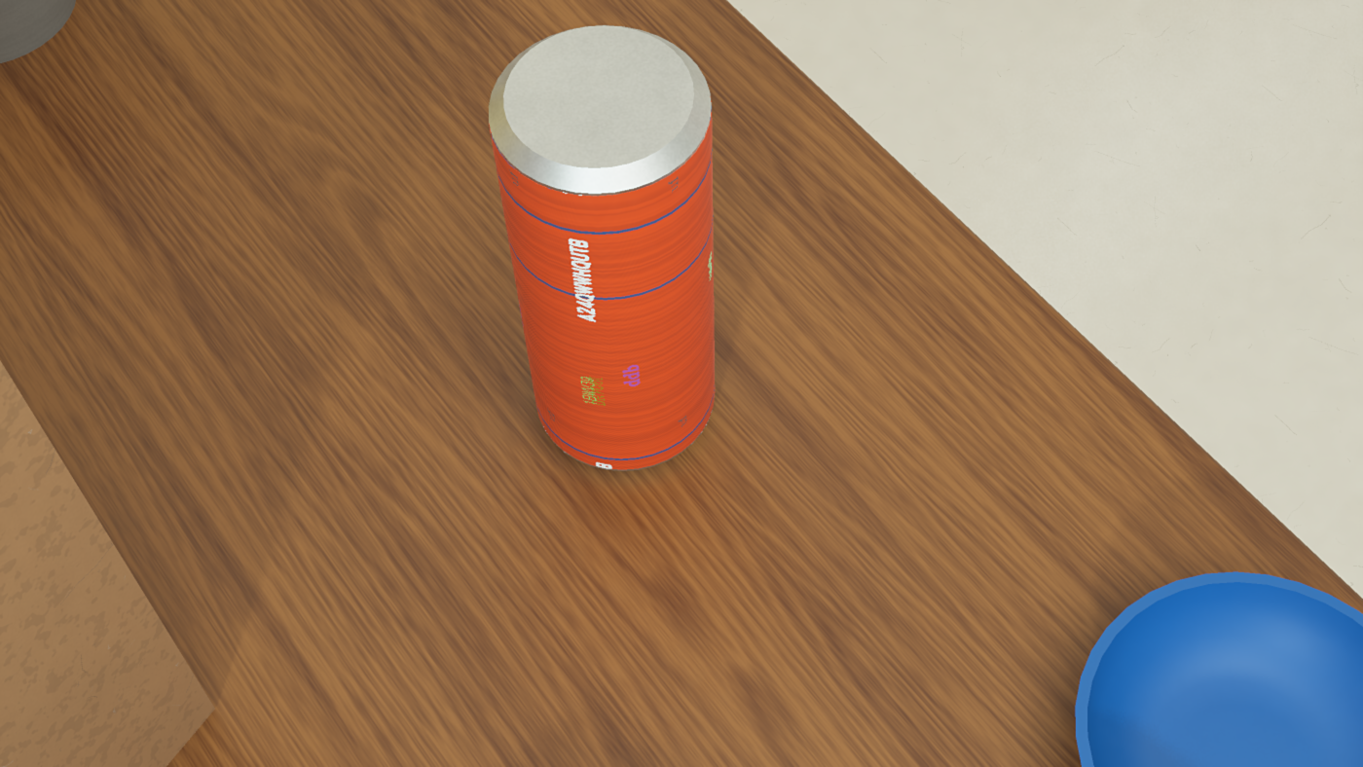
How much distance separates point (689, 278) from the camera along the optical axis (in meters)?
0.449

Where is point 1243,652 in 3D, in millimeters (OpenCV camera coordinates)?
(150, 72, 472)

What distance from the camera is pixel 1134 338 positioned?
1.615 metres

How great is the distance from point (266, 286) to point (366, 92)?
84 millimetres

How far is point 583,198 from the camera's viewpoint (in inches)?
16.02

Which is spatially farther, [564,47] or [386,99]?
[386,99]

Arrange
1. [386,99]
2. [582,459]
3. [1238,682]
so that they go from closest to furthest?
[1238,682] → [582,459] → [386,99]

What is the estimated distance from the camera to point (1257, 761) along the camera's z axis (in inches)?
18.06

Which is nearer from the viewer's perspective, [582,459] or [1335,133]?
[582,459]

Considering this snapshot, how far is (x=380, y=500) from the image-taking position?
0.512m

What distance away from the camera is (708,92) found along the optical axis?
0.421m

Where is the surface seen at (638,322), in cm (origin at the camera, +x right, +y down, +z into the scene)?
(-1.1, -1.5, 45.0)

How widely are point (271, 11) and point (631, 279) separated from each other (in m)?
0.251

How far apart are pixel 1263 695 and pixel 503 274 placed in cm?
25.5

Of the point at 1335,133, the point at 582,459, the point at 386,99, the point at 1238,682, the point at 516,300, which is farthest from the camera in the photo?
the point at 1335,133

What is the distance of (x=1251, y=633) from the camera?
0.472m

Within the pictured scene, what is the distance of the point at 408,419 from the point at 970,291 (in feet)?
0.579

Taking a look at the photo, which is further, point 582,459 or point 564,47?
point 582,459

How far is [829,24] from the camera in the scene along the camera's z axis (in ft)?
6.032

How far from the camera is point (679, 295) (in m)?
0.450

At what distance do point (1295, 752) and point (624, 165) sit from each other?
233 mm

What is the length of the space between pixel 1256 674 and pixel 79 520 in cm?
30.1

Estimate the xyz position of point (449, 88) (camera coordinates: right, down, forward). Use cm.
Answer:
(-7.9, -10.0, 59.9)
